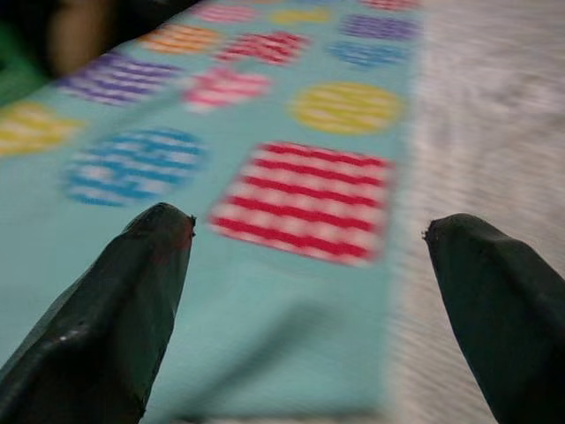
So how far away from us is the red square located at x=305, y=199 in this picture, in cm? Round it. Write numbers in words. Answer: Thirty centimetres
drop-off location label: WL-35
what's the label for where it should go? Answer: the drop-off location label is WL-35.
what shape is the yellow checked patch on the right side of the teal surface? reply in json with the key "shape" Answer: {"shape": "oval"}
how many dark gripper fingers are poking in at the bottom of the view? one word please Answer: two
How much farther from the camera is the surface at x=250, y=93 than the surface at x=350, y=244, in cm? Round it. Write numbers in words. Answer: Twenty centimetres
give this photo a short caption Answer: colourful checked shapes on teal fabric
